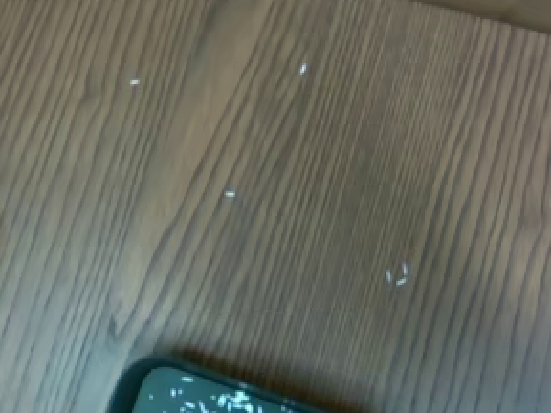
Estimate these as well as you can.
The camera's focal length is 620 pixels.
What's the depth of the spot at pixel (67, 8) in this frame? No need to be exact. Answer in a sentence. From where the picture was taken, the spot at pixel (67, 8) is about 40 centimeters away.
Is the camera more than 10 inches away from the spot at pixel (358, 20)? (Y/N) Y
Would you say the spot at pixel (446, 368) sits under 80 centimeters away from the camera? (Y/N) Y
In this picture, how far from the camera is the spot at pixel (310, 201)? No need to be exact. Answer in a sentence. Along the camera's viewing axis, the spot at pixel (310, 201) is 40 centimeters out.
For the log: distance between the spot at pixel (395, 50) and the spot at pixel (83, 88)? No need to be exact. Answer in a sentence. In the real scene, the spot at pixel (395, 50) and the spot at pixel (83, 88) are separated by 20 centimeters, point to point.
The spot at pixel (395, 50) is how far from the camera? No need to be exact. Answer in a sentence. Relative to the camera, the spot at pixel (395, 50) sits at a depth of 42 centimeters.
